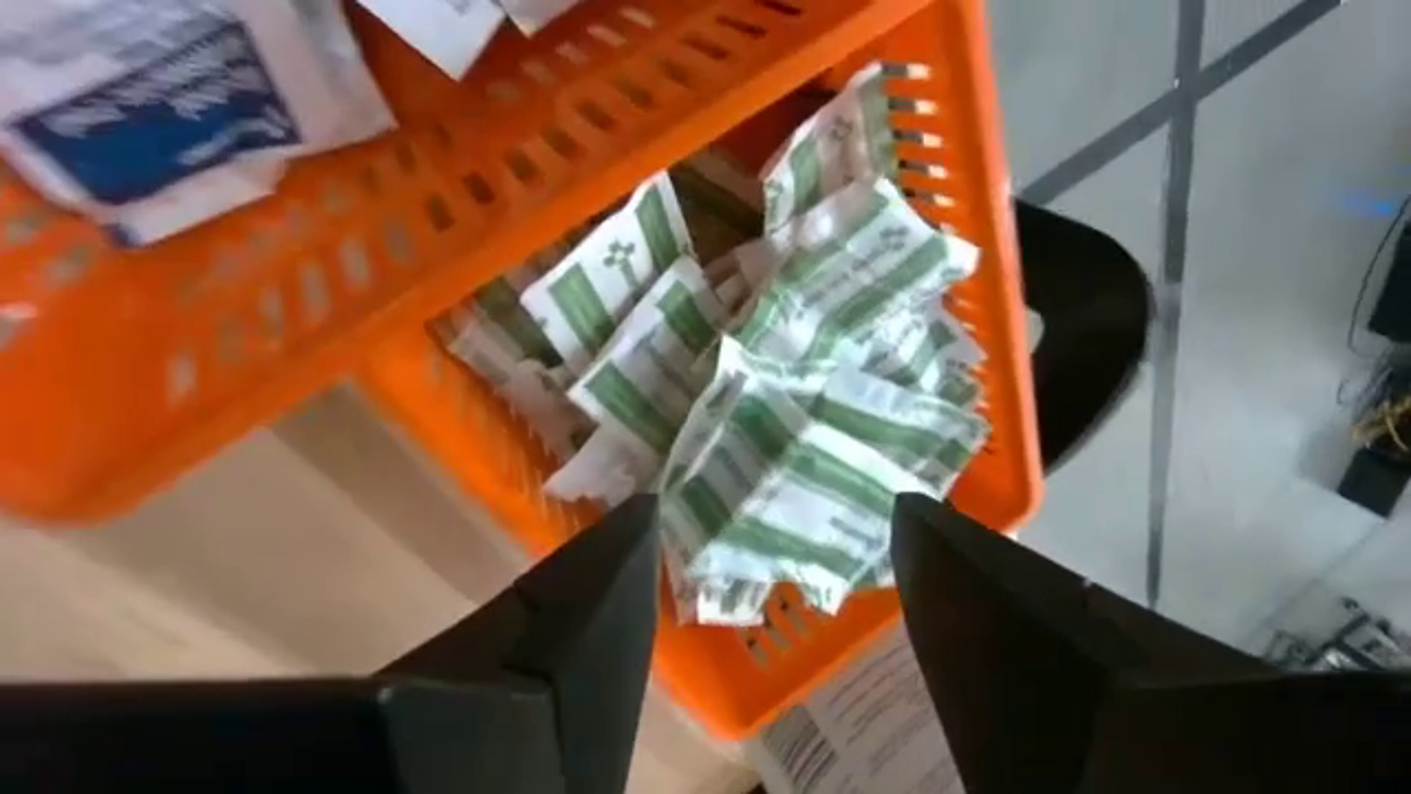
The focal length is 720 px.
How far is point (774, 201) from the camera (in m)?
0.124
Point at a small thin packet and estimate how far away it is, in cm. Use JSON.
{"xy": [589, 287], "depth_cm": 11.7}
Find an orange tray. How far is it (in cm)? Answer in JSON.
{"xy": [781, 43], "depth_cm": 10.0}
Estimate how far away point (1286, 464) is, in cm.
272.3
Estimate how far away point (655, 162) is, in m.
0.098
